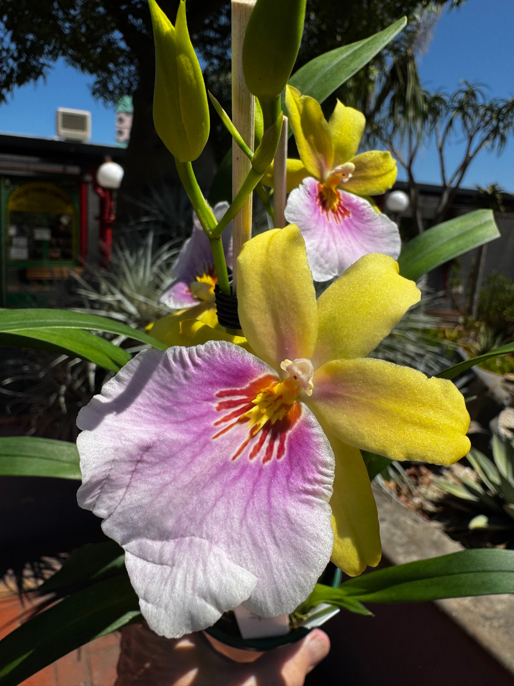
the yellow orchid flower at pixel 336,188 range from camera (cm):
26.9
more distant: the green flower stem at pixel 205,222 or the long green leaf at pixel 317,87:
long green leaf
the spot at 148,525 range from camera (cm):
16.8
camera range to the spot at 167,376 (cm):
18.3
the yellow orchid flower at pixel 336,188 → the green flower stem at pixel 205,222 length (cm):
8.3
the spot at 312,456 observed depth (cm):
18.7
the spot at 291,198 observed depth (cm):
23.2
